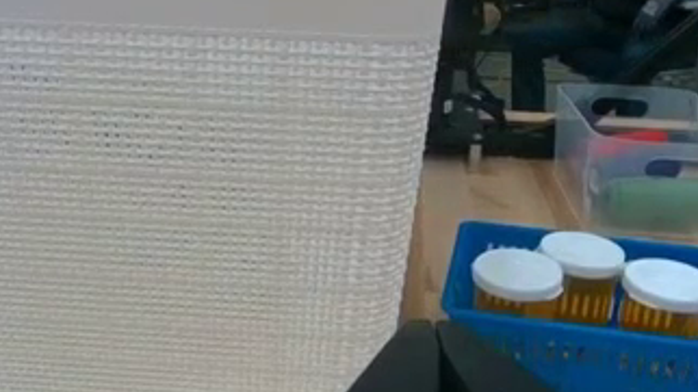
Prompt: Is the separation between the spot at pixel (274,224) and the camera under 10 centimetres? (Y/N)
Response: N

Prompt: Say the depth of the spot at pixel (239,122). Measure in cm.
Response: Roughly 24.8 centimetres from the viewpoint.

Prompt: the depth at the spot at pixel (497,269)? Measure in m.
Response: Looks like 0.345 metres.

